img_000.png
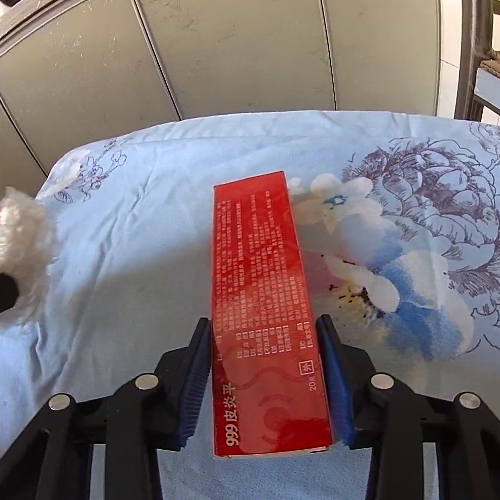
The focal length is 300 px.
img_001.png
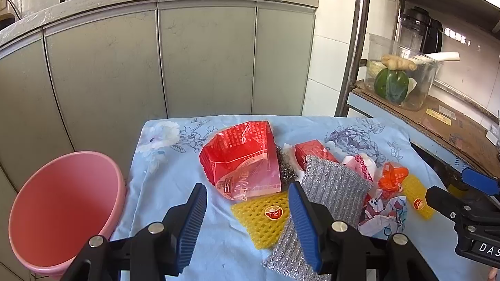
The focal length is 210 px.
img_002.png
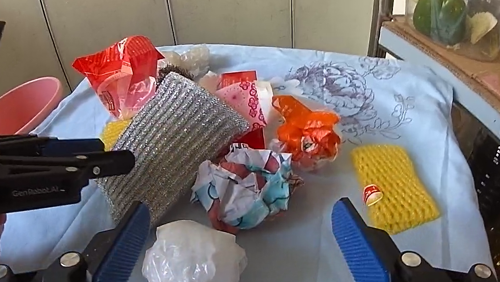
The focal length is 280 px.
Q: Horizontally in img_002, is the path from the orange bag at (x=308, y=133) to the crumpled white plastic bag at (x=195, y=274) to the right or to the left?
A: left
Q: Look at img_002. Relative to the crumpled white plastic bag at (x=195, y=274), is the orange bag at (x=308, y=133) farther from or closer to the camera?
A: farther
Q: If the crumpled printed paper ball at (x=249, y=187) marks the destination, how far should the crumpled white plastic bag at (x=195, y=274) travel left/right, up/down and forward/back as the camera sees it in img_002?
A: right 2.8 cm, up 3.4 cm, forward 5.2 cm
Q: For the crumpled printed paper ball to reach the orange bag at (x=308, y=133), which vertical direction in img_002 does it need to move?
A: up
